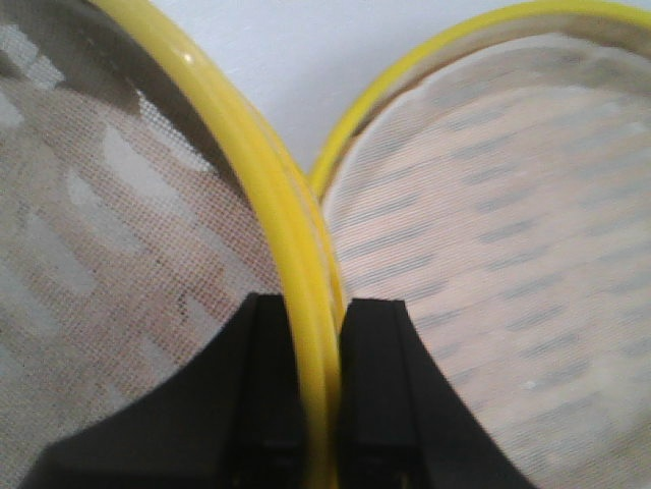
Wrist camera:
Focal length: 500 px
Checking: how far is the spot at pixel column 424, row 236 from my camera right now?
225mm, roughly.
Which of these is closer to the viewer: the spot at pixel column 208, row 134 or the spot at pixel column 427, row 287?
The spot at pixel column 208, row 134 is nearer the lens.
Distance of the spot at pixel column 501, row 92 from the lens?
It's 234mm away.
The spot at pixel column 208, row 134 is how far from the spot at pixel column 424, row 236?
Roughly 122mm.
